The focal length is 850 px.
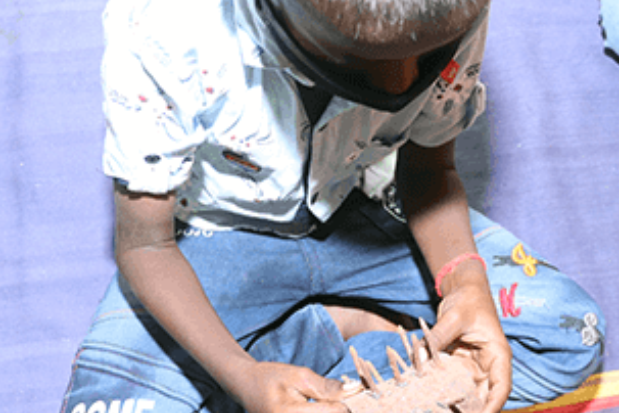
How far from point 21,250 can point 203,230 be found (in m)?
0.37

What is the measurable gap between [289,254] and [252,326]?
0.34 ft

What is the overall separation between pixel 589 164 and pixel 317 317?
574 mm

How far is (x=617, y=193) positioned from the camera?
55.7 inches

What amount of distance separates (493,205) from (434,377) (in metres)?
0.58

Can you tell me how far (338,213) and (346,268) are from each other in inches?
3.0

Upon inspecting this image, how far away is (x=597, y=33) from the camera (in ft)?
4.99

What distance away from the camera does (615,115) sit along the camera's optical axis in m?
1.47

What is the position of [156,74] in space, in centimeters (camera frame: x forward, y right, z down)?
(82, -15, -13)

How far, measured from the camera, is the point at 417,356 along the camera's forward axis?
2.94 ft

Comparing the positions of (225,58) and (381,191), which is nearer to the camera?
(225,58)

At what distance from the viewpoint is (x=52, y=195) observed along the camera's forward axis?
1.36 meters

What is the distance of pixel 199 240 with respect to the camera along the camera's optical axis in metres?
1.13

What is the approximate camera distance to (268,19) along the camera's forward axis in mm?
673

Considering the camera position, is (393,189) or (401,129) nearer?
(401,129)

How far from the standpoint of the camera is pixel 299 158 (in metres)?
0.95

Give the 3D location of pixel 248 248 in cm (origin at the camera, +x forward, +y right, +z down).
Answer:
(113, -8, 5)

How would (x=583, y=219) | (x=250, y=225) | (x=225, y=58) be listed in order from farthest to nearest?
(x=583, y=219), (x=250, y=225), (x=225, y=58)

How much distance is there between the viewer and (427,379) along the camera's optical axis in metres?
0.87

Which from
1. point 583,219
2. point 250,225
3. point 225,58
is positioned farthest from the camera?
point 583,219

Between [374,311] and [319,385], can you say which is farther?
[374,311]

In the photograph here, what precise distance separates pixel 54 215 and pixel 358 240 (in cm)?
51

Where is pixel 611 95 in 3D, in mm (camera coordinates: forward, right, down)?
(1480, 533, -196)
